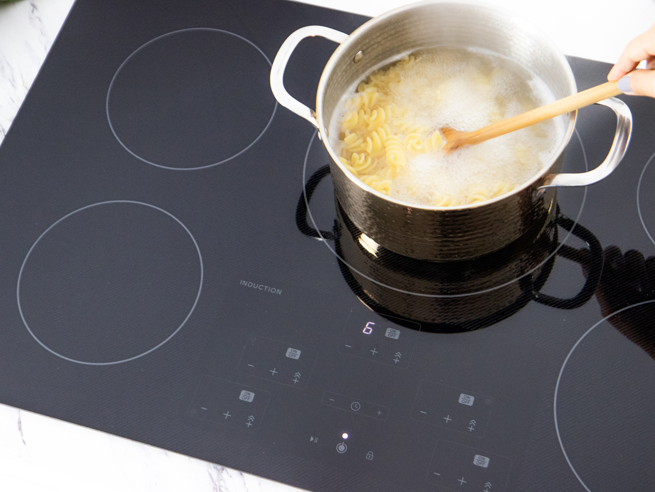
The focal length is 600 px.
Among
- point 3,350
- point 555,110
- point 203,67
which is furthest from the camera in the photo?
point 203,67

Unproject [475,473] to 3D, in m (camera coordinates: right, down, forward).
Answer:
(0.15, 0.23, 0.61)

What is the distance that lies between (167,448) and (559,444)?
1.35 ft

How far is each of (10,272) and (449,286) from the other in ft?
1.78

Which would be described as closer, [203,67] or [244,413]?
[244,413]

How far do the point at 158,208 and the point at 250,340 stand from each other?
8.7 inches

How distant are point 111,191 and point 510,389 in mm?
548

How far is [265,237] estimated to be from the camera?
74 cm

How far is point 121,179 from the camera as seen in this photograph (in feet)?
2.60

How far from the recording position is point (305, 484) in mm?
624

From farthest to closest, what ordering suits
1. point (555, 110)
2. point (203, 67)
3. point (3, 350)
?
point (203, 67)
point (3, 350)
point (555, 110)

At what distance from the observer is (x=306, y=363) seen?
0.67m

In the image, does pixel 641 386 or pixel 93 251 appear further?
pixel 93 251

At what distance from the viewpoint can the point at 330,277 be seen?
72cm

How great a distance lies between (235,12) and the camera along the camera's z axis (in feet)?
2.91

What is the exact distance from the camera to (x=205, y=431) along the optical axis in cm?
65

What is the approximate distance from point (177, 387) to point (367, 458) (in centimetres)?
22

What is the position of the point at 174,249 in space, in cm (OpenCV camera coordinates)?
(-19, 0, 75)

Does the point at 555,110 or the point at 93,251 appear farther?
the point at 93,251

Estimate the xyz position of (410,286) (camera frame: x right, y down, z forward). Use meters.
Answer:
(0.10, 0.05, 0.71)

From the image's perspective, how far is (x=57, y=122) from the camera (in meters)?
0.84

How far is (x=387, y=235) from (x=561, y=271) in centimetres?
22

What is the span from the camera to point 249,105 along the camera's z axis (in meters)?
0.83
